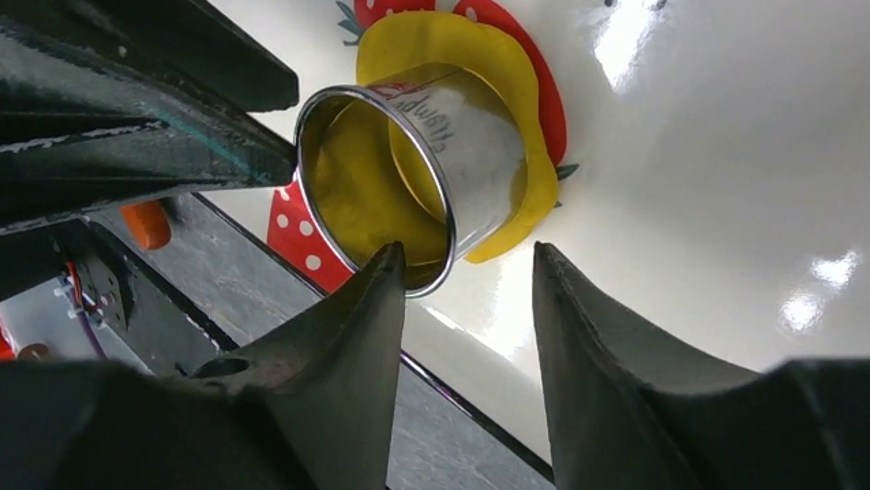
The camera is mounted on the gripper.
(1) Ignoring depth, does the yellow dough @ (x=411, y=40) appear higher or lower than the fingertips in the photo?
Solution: higher
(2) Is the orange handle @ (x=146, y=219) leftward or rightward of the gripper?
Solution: left
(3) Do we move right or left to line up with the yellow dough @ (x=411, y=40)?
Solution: left
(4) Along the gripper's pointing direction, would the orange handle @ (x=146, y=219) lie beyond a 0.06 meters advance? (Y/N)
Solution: Y
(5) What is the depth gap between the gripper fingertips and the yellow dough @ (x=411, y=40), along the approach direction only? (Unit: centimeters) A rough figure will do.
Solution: 6 centimeters
